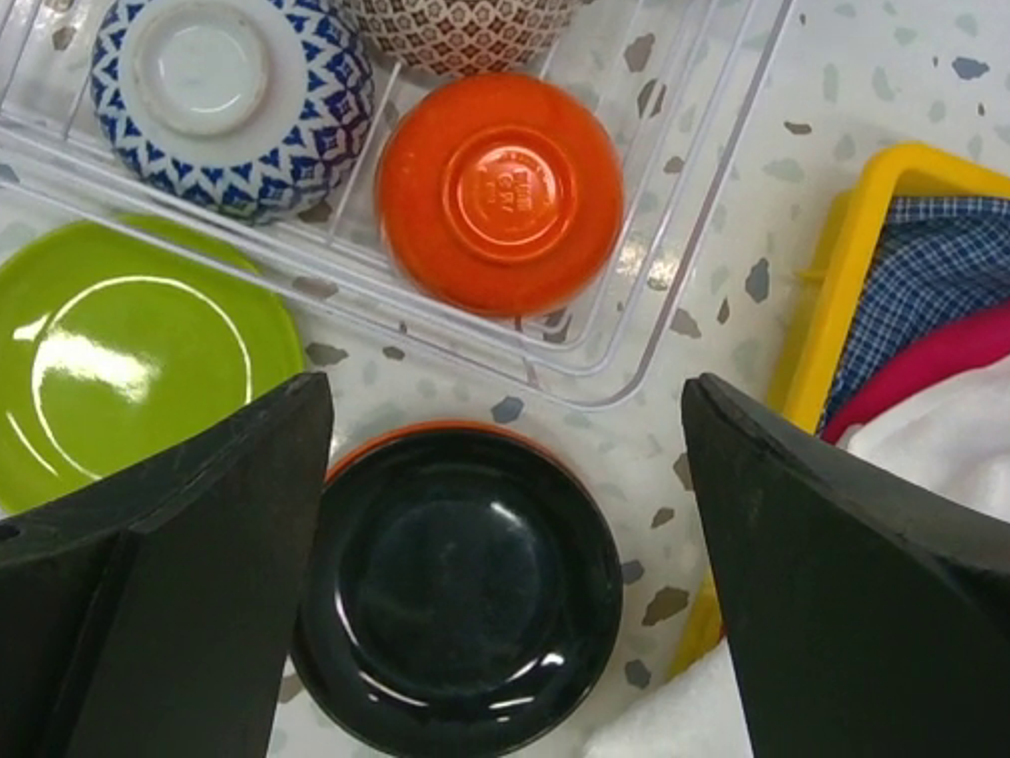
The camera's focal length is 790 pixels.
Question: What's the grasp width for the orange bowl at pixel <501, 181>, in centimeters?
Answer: around 9.8 centimeters

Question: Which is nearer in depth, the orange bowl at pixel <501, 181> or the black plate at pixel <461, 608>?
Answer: the orange bowl

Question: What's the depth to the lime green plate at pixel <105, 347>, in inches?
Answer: around 14.0 inches

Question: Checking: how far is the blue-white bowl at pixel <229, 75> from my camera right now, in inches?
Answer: around 11.3 inches

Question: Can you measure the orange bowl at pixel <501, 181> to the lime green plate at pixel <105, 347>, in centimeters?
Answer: around 20.3 centimeters

